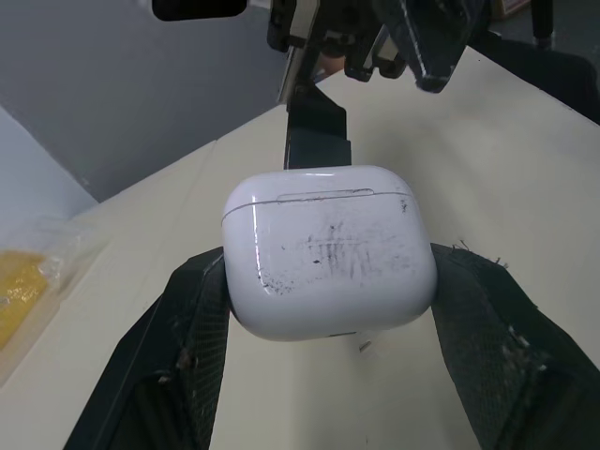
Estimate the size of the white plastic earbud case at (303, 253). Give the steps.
Physical size ≈ 4.9 cm
Edge pixels: (226, 264), (427, 238)
Apparent size = sqrt((427 - 226)^2 + (264 - 238)^2) = 203 px
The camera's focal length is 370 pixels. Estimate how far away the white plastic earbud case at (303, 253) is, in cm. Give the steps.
Distance = focal length * physical size / apparent size = 370 * 4.9 / 203 = 8.9 cm
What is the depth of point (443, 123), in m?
0.306
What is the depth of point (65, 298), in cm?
48.7
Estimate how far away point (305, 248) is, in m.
0.085
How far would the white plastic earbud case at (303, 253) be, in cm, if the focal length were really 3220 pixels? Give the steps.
Distance = focal length * physical size / apparent size = 3220 * 4.9 / 203 = 77.7 cm
